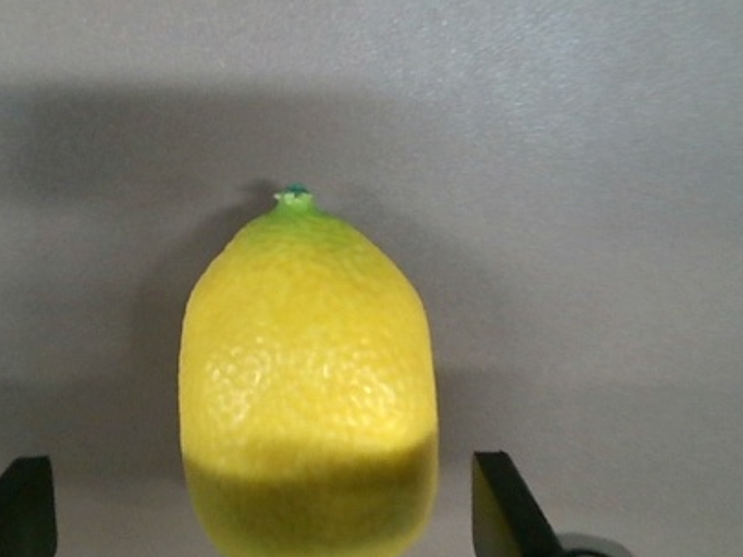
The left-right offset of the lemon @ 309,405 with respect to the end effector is 1.0 centimeters to the right.
